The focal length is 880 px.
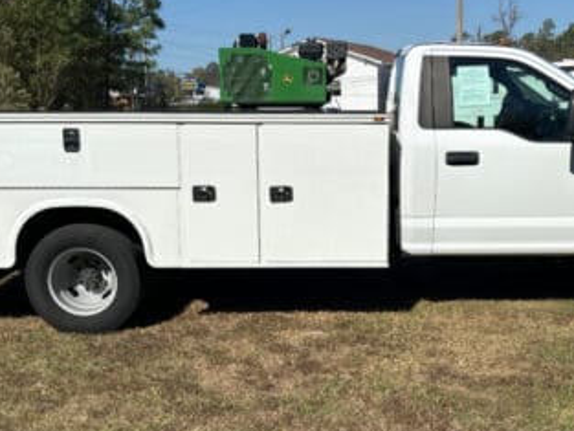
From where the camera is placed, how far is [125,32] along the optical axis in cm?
4945

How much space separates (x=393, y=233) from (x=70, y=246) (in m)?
2.34

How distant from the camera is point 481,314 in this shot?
6.75 meters

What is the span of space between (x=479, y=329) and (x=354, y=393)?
158 cm

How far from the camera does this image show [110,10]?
4864cm

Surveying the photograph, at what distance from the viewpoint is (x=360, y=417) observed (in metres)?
4.80

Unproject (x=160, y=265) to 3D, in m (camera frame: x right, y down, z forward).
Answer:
(-0.90, 0.36, 6.34)

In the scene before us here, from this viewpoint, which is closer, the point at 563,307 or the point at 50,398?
the point at 50,398

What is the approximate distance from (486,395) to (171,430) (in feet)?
5.97

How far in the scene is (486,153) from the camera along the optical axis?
626 cm

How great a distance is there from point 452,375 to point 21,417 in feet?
8.41

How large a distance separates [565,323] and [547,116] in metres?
1.55

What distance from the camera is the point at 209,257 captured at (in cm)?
631

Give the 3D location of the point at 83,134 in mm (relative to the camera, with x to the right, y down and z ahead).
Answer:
(-1382, -545, 6165)

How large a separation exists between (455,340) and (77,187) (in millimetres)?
2840

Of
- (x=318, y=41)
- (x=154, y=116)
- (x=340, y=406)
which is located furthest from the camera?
(x=318, y=41)

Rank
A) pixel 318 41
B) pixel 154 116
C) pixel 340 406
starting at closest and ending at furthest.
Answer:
1. pixel 340 406
2. pixel 154 116
3. pixel 318 41

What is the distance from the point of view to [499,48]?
6.40 m

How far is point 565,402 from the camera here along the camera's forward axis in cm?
489

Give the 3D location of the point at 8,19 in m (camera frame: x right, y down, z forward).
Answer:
(-9.65, -6.78, 31.85)

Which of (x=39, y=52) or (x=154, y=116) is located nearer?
(x=154, y=116)

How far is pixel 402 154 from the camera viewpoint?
6.33 metres

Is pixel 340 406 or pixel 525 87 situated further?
pixel 525 87
